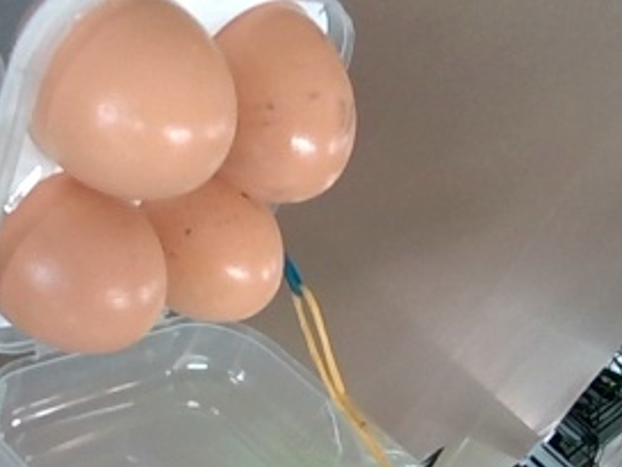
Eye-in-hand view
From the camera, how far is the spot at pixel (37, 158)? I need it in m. 0.189 m
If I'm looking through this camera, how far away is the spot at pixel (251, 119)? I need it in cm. 20.9 cm
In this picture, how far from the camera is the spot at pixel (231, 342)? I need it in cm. 27.4 cm
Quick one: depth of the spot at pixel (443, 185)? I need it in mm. 460 mm
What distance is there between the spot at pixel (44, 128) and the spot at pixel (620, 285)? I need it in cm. 97.7 cm
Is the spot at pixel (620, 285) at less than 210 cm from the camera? Yes
